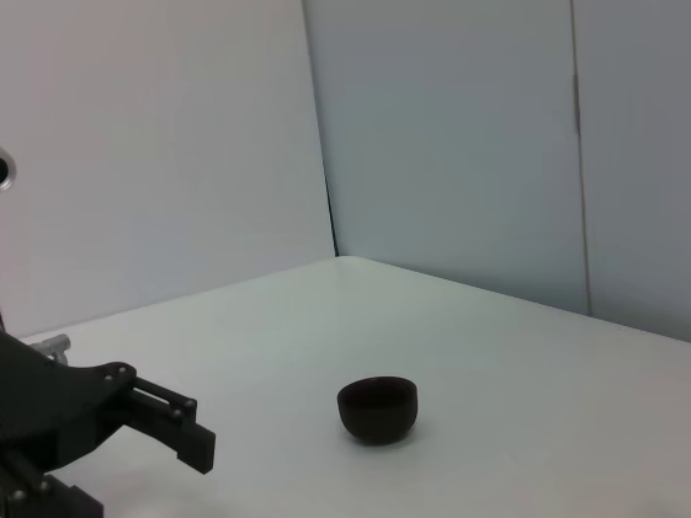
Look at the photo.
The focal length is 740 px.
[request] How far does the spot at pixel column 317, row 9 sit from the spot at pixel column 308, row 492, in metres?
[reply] About 0.644 m.
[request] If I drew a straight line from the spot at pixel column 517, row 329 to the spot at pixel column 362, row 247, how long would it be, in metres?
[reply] About 0.347 m.
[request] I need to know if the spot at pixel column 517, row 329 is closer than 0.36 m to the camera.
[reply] No.
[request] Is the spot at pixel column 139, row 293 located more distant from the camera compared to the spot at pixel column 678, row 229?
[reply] Yes.
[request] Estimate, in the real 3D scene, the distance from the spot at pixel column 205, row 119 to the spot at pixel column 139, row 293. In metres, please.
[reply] About 0.214 m.
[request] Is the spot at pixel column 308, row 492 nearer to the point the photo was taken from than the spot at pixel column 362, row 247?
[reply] Yes.
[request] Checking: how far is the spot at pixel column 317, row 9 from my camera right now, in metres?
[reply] About 0.898 m.
